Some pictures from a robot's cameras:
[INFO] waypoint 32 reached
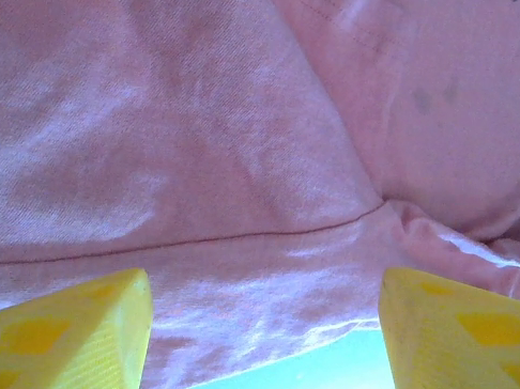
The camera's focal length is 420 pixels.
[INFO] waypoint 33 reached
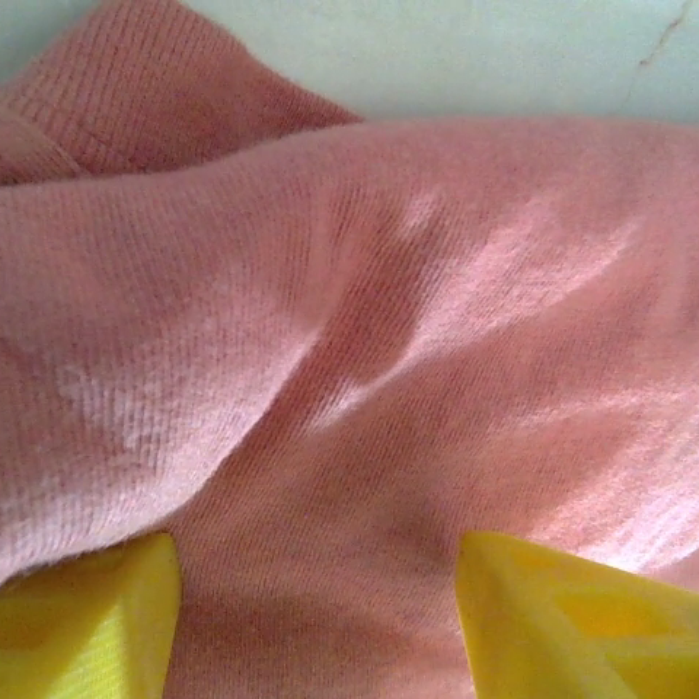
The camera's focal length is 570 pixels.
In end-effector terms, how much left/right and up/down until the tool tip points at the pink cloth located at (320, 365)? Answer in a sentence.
Lining up the fingers on the pink cloth located at (320, 365) means moving them 0.1 centimetres right and 3.2 centimetres up.
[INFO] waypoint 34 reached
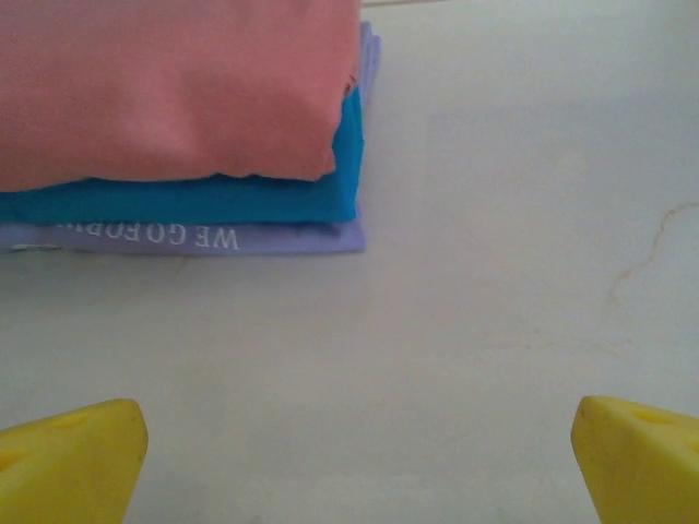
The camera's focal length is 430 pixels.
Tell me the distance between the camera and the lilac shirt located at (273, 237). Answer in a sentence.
The lilac shirt located at (273, 237) sits 18.5 centimetres from the camera.
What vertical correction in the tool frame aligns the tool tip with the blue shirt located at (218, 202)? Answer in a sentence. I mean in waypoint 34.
The end-effector-frame vertical offset from the gripper line to the blue shirt located at (218, 202) comes out to 1.8 centimetres up.
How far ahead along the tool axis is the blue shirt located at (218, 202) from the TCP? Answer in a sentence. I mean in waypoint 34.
The forward offset of the blue shirt located at (218, 202) from the gripper's fingertips along the gripper's axis is 9.7 centimetres.
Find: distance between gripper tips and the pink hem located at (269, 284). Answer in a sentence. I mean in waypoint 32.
The gap from the gripper tips to the pink hem located at (269, 284) is around 10.4 centimetres.
